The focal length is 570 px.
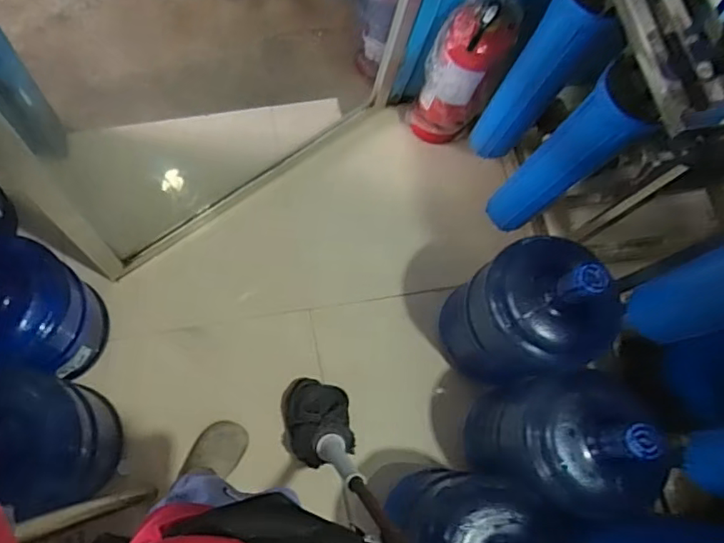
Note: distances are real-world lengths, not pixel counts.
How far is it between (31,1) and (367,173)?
1.099 metres

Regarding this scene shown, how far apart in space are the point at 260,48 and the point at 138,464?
115.5 cm

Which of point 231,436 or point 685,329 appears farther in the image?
point 231,436

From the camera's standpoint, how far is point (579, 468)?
1.038 metres

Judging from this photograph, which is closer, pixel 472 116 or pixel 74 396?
pixel 74 396

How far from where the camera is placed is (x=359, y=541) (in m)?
0.475

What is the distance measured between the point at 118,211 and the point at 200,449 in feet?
2.179

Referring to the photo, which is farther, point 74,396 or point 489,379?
point 489,379

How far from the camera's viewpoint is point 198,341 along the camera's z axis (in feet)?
4.286

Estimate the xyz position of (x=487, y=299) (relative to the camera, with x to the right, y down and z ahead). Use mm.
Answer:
(232, 52, 1151)

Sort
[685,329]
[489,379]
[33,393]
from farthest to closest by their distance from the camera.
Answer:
[489,379] > [685,329] > [33,393]

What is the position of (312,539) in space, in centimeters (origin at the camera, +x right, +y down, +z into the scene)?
(-4.1, 21.2, 45.7)

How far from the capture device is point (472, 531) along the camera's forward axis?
0.962m

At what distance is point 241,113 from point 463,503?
109.4cm

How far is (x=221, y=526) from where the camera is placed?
0.463 m

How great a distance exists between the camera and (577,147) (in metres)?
1.053

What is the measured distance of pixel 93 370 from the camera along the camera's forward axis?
127.3 cm

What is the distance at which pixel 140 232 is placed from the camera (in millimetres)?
1395

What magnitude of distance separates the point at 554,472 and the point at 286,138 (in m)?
0.983

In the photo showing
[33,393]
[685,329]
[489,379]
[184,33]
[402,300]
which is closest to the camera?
[33,393]

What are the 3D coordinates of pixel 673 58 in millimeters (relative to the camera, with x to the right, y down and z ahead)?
(430, -302, 882)

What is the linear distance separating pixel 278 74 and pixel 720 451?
1296mm

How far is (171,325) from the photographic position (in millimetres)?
1299
